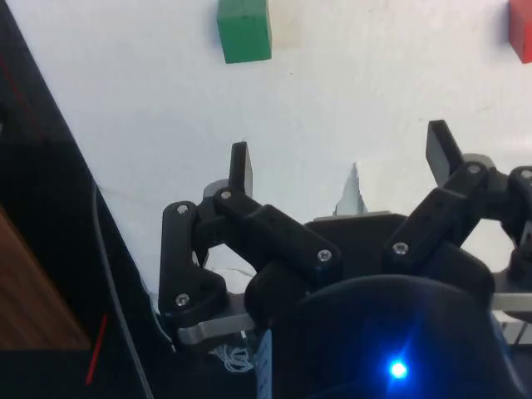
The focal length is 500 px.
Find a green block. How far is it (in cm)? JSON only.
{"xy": [244, 31], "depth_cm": 50.2}
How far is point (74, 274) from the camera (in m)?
2.013
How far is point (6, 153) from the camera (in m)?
1.659
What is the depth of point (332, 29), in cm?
55.2
